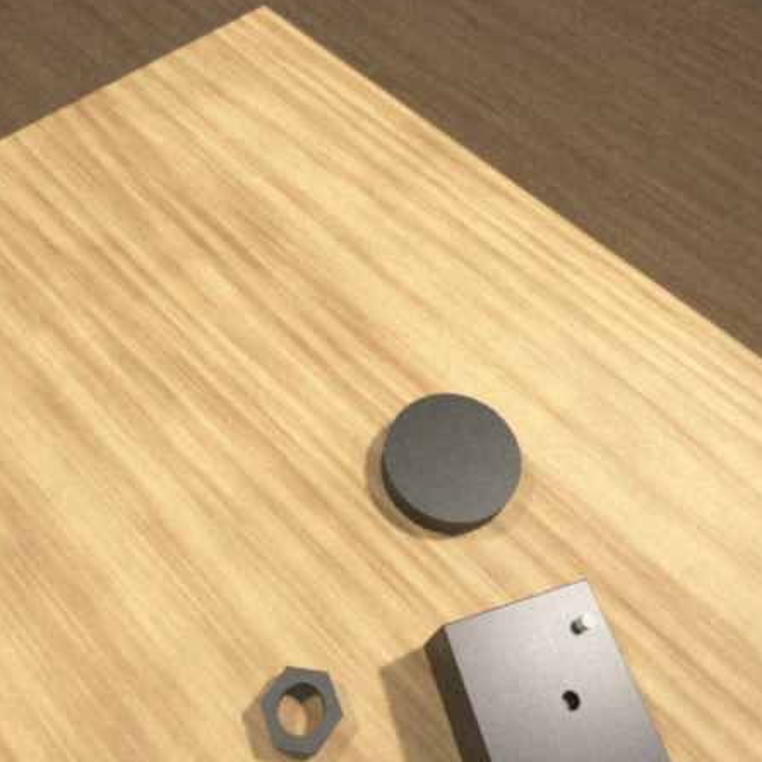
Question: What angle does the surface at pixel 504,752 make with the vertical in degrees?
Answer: 90°

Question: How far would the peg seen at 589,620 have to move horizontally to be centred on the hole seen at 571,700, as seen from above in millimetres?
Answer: 25 mm

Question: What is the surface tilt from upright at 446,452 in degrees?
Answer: 90°

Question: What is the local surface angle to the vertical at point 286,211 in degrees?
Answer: 90°

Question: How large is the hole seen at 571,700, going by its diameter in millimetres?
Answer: 6 mm

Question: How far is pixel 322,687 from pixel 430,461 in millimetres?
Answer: 95 mm

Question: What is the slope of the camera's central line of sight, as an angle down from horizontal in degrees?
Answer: 61°

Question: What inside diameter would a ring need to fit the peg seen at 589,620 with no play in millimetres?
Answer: 5 mm

